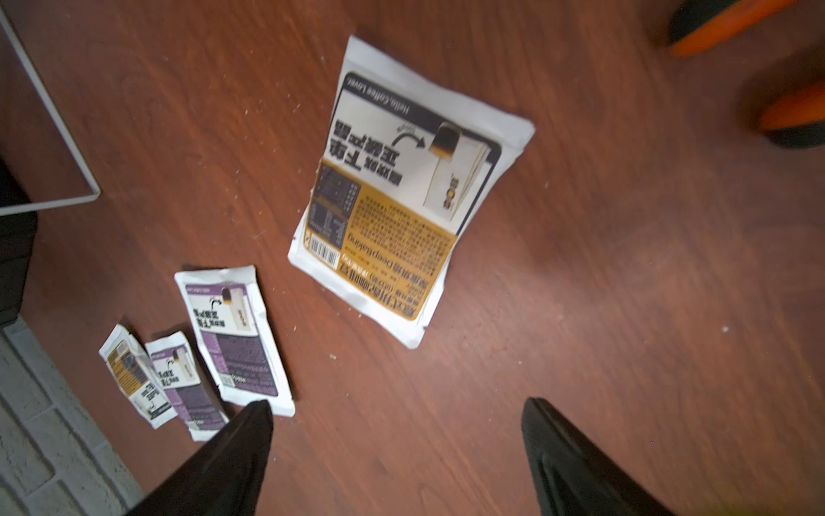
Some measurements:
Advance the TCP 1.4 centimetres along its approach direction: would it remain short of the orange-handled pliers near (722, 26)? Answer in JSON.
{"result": true}
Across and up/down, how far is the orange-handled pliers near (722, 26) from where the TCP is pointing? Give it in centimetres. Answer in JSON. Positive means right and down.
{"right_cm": 8.6, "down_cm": -10.4}
